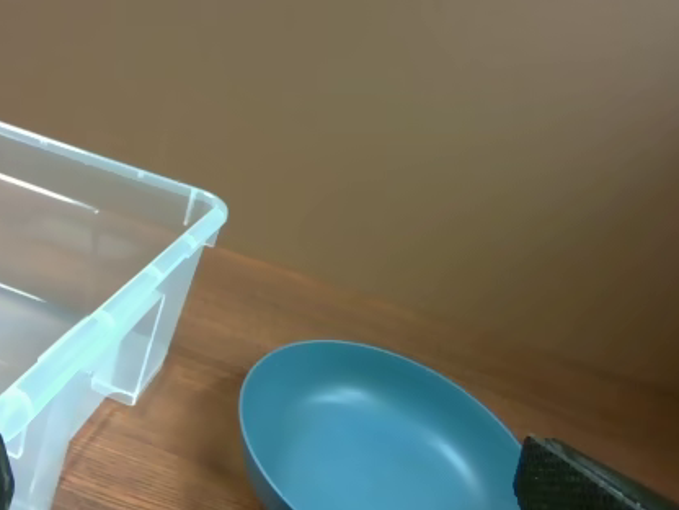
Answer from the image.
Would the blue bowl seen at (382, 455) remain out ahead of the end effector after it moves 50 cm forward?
Nope
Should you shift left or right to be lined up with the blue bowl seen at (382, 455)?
Right
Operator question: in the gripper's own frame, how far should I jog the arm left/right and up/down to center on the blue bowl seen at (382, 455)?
Right 7.4 cm and down 21.0 cm
